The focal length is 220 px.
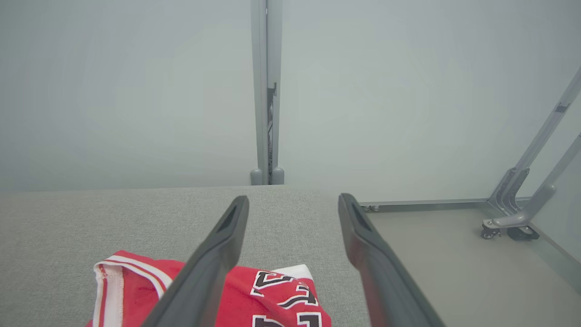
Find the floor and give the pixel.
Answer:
(430, 255)

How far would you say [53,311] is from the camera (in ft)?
0.770

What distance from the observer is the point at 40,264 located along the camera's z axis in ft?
0.974
